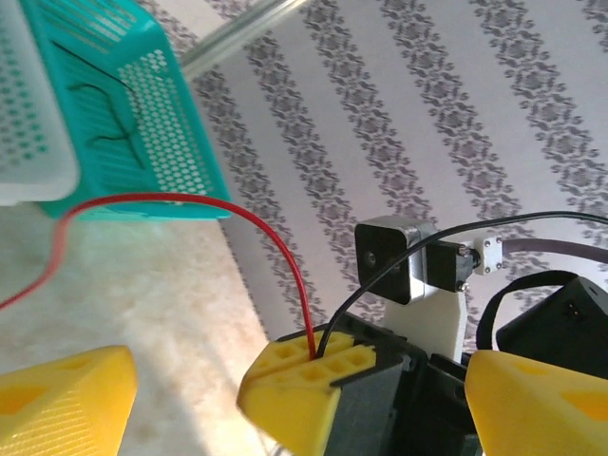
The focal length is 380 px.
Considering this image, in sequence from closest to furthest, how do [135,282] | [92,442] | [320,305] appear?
[92,442] → [135,282] → [320,305]

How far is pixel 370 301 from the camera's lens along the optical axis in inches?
28.43

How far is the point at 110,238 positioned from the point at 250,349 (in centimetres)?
30.8

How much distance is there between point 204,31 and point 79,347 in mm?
635

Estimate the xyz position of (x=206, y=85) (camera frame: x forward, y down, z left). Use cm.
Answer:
(80.2, -31.5, 19.6)

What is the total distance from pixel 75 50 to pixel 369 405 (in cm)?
61.9

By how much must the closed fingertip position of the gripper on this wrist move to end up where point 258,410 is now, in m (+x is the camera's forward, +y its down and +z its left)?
(0.061, 0.040, 0.017)

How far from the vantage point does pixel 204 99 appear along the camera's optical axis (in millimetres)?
806

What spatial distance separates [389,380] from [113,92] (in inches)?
23.66

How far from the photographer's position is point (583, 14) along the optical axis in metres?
0.592

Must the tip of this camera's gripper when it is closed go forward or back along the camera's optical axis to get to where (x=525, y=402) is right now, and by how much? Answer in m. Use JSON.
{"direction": "back", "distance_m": 0.022}

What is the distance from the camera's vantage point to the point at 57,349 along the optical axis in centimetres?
34.9

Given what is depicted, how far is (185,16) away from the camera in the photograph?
68.3cm

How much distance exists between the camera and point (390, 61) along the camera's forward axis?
686 millimetres

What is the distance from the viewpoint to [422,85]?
0.673 meters

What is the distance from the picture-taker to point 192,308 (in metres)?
0.552

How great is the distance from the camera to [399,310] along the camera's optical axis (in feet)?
0.686

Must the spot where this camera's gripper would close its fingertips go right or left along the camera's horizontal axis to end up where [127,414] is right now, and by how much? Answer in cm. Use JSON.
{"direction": "left", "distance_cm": 4.3}

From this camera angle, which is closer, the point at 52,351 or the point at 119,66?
the point at 52,351

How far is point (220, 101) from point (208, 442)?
63.6cm

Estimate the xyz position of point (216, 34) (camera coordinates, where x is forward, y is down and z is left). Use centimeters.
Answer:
(75.2, -39.8, 16.5)

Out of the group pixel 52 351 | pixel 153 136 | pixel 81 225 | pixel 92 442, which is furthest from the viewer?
pixel 153 136

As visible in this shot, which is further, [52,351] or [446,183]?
[446,183]

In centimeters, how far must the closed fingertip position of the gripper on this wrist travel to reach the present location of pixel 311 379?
7.4

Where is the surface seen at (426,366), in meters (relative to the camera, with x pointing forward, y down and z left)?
(0.181, 0.066, -0.063)

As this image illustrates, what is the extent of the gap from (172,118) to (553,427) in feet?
2.003
